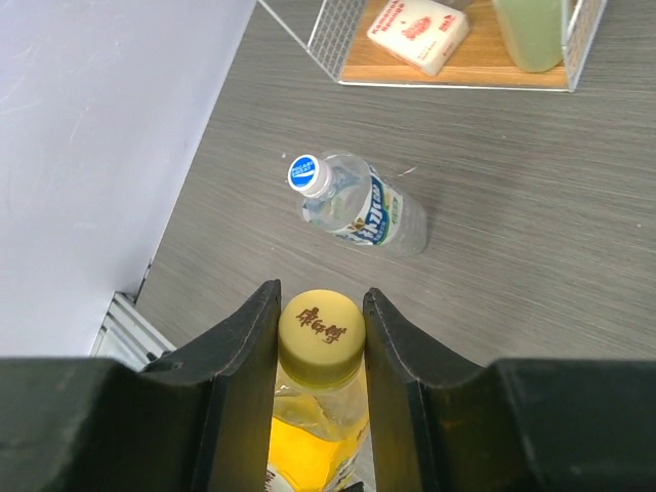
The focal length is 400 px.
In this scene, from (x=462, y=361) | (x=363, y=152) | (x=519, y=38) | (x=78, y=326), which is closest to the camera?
(x=462, y=361)

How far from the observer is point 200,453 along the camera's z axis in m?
0.062

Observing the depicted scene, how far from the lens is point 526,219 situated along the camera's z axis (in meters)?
0.399

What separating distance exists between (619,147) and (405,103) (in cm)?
23.7

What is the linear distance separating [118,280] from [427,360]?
826mm

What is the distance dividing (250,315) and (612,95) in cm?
42.8

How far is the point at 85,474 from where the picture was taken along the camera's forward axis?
0.036 metres

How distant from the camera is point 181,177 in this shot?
0.774m

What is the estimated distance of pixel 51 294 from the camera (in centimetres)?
69.8

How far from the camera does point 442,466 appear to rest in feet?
0.184

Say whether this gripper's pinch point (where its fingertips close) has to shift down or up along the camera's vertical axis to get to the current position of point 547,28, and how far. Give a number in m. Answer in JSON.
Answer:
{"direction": "up", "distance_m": 0.207}

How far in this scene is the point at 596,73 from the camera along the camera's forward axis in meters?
0.389

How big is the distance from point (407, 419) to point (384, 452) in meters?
0.032

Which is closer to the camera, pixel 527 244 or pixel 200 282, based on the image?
pixel 527 244

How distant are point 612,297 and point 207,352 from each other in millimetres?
380

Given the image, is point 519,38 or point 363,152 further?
point 363,152

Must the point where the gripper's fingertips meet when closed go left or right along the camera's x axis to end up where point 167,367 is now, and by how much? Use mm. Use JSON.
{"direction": "left", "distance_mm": 26}

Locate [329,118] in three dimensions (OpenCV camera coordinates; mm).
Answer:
(0, -180, 569)

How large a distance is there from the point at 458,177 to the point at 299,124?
0.865 ft

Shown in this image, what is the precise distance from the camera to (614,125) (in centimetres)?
37.2

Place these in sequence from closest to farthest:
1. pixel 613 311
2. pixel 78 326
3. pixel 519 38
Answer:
pixel 613 311 → pixel 519 38 → pixel 78 326

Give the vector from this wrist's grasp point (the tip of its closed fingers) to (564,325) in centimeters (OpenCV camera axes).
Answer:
(21.7, 5.5, 21.4)

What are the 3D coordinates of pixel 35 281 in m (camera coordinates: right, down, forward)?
(-0.497, 0.060, 0.671)

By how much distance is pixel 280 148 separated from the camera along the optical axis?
61.3 centimetres

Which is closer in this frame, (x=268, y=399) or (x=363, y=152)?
(x=268, y=399)

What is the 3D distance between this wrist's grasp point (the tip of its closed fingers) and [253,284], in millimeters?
452

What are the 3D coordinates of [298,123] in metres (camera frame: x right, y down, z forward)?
(-0.046, -0.183, 0.600)
